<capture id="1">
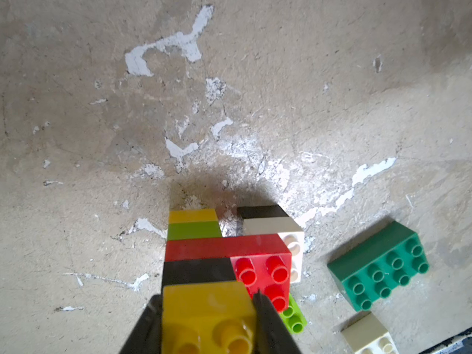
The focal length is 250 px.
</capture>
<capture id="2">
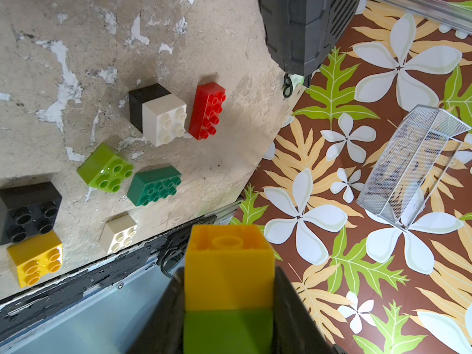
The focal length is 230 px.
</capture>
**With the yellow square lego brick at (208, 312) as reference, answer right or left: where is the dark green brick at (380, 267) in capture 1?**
Right

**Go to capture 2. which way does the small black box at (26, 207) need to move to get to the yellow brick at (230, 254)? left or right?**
Right

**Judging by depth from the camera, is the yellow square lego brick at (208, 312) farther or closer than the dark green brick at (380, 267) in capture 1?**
Closer

